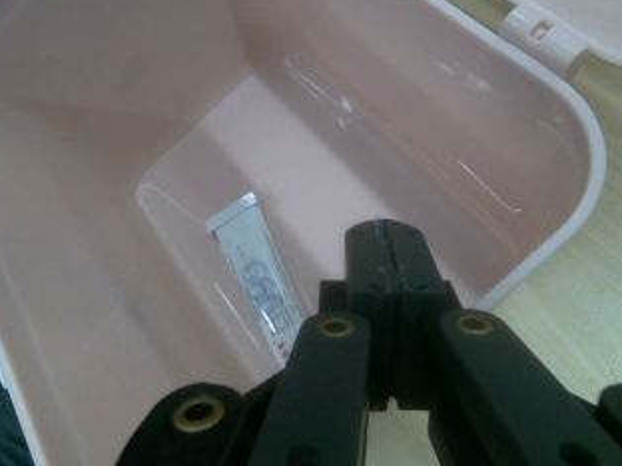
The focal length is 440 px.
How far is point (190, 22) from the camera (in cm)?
25.0
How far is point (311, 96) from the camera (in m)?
0.268
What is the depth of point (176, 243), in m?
0.268
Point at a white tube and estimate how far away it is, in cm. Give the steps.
Location: (236, 226)
Edges: (244, 290), (283, 270)
Size in the image = √((283 - 244)² + (290 - 270)²) = 44 px
Physical size ≈ 2.5 cm
Depth = focal length × physical size / size in the image = 440 × 2.5 / 44 = 25.0 cm
